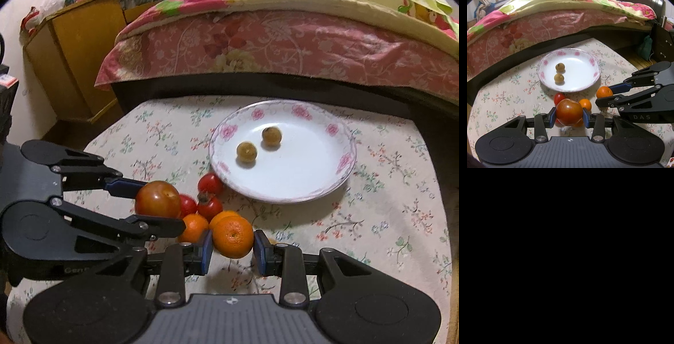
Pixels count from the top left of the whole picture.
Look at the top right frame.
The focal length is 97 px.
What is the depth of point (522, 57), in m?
0.308
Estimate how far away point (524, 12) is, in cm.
21.0
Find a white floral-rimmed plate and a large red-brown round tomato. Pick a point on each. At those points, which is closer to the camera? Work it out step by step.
White floral-rimmed plate: pixel (594, 76), depth: about 25.7 cm
Large red-brown round tomato: pixel (569, 112), depth: about 12.0 cm
Compare the depths: 12.0 < 25.7
Answer: large red-brown round tomato
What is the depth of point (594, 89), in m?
0.253
